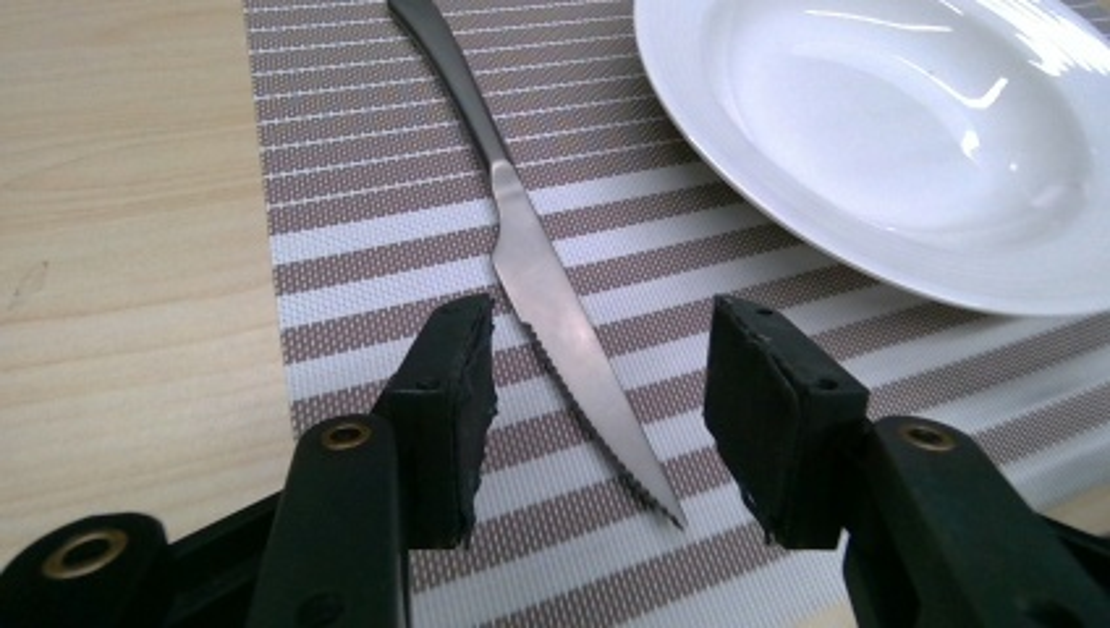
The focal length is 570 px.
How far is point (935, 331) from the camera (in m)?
0.197
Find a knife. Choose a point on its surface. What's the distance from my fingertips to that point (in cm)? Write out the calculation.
Where the fingertips would meet: pixel (603, 352), depth ~ 11.4 cm
Knife: pixel (551, 281), depth ~ 18.2 cm
Forward = object depth - fingertip depth = 18.2 - 11.4 = 6.8 cm
Right of the fingertips ~ -1.1 cm
Down from the fingertips ~ -1.8 cm
Total distance = sqrt(forward**2 + right**2 + down**2) = sqrt(6.8**2 + (-1.1)**2 + (-1.8)**2) = 7.1 cm
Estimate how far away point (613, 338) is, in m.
0.178
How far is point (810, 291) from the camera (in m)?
0.197
